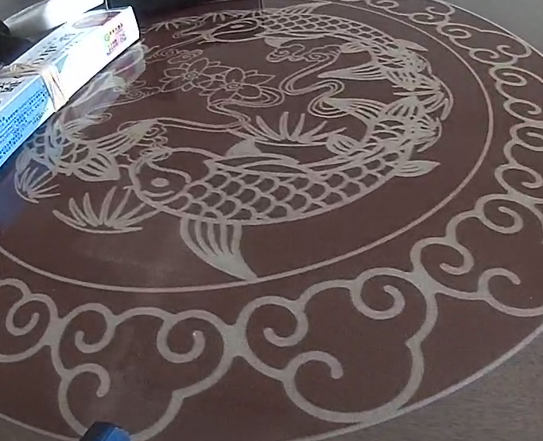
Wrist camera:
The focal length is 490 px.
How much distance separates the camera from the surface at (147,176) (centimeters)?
18.6

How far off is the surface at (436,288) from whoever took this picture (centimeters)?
13.7

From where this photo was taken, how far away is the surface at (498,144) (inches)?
7.1

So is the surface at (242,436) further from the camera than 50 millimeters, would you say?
yes

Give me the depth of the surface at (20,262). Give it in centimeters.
16.3

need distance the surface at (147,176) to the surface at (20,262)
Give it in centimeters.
5.9

